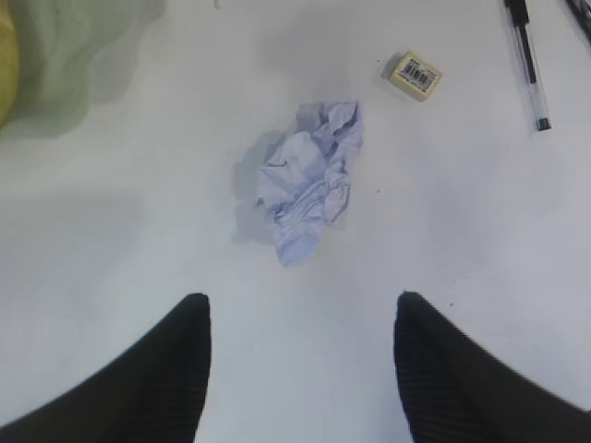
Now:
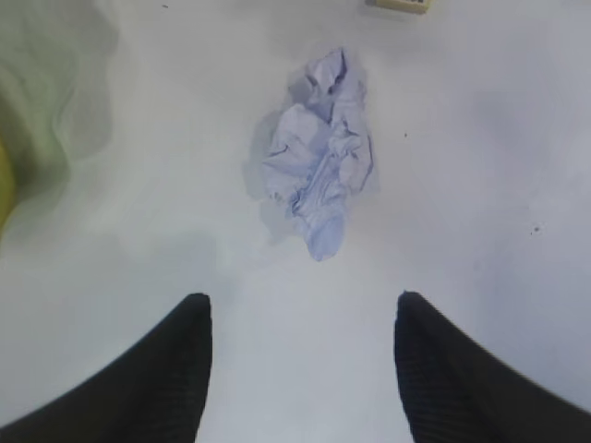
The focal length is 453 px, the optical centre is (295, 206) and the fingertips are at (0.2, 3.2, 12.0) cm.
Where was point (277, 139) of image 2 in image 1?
[279, 154]
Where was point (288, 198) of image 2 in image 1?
[269, 207]
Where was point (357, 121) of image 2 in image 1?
[353, 164]
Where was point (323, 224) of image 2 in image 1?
[297, 237]
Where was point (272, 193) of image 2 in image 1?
[258, 197]
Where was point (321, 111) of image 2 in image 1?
[322, 146]
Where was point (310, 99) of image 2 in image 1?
[316, 133]
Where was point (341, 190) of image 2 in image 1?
[321, 215]
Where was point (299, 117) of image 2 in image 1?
[304, 143]
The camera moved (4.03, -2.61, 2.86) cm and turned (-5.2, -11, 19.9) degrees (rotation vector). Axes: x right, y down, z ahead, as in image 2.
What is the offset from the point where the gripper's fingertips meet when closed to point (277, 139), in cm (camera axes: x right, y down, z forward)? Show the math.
In image 1: (279, 154)
Lens distortion: small
Corrected for the turn = (279, 154) rotated by (5.2, 11, -19.9) degrees = (341, 106)
Disparity in x = 341 - 277 = 64 px
Pixels from centre = 341 - 295 = 46 px
Depth = (focal length * move right - pixels from centre * move ahead) / disparity = (453 * 4.03 - 46 * 2.86) / 64 = (1825.59 - 131.56) / 64 = 1694.03 / 64 = 26.5 cm
Right of the camera = (x - centre x) * depth / focal length = (277 - 295) * 26.5 / 453 = -1.1 cm
Down from the camera = (y - centre y) * depth / focal length = (139 - 206) * 26.5 / 453 = -3.9 cm
From the fingertips = (right, down, depth) - fingertips = (-1.1, -3.9, 26.5) - (0.2, 3.2, 12.0) = (-1.3, -7.1, 14.5) cm
Would the fingertips close on that exact spot? no
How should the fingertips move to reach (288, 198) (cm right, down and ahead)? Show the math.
In image 1: (269, 207)
Lens distortion: small
Corrected for the turn = (269, 207) rotated by (5.2, 11, -19.9) degrees = (349, 160)
Disparity in x = 349 - 288 = 61 px
Pixels from centre = 349 - 295 = 54 px
Depth = (focal length * move right - pixels from centre * move ahead) / disparity = (453 * 4.03 - 54 * 2.86) / 61 = (1825.59 - 154.44) / 61 = 1671.15 / 61 = 27.4 cm
Right of the camera = (x - centre x) * depth / focal length = (288 - 295) * 27.4 / 453 = -0.4 cm
Down from the camera = (y - centre y) * depth / focal length = (198 - 206) * 27.4 / 453 = -0.5 cm
From the fingertips = (right, down, depth) - fingertips = (-0.4, -0.5, 27.4) - (0.2, 3.2, 12.0) = (-0.6, -3.7, 15.4) cm
Would the fingertips close on that exact spot? no
